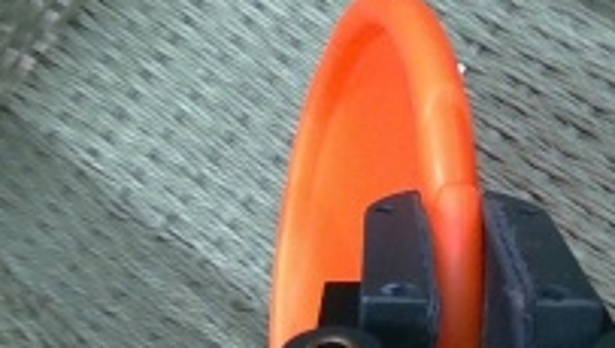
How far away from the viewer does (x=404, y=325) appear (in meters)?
0.07

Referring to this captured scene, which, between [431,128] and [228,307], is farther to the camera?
[228,307]

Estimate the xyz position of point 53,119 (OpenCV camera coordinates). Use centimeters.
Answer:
(-11.9, -2.5, 32.8)

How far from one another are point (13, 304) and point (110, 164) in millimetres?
71

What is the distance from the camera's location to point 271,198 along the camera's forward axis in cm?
27.3

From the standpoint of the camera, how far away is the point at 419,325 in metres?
0.07

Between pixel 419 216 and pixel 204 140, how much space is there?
21.0 cm

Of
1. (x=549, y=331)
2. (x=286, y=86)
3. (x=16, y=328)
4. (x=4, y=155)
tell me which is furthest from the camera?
(x=4, y=155)

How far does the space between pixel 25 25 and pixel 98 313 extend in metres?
0.14

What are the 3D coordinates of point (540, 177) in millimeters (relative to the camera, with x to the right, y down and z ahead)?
(86, 1, 234)

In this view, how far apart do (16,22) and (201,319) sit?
16.5 cm

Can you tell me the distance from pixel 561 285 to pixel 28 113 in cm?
31.0

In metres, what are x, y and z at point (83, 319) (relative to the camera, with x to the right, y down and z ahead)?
(-0.093, 0.062, 0.287)

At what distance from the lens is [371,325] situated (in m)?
0.07

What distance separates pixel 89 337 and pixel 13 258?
0.188 ft

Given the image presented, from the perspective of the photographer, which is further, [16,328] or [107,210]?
[107,210]

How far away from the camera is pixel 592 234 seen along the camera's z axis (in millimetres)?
221

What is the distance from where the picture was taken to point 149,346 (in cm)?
27.2

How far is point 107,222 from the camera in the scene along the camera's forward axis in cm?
29.9

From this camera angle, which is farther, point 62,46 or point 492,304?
point 62,46

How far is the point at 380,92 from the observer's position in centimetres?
18.1

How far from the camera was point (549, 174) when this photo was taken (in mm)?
233

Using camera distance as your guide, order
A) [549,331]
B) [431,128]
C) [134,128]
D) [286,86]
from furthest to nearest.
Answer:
[134,128]
[286,86]
[431,128]
[549,331]
